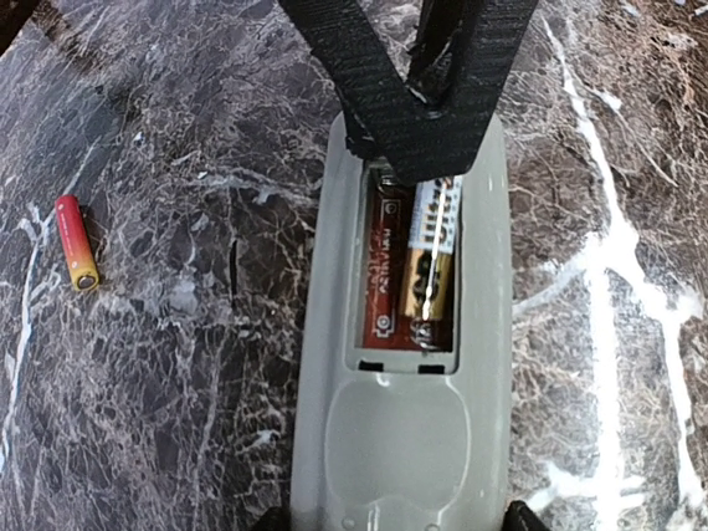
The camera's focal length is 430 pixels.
Would pushing the small red cylindrical battery @ (83, 274) to the left, as seen from the camera, move it toward the gold-ended battery @ (437, 204)?
a. no b. yes
Answer:
a.
Suppose the gold-ended battery @ (437, 204) gets towed away from the small red cylindrical battery @ (83, 274). Which side of the gold-ended battery @ (437, 204) is at the front, right or left?
a. left b. right
Answer:
b.
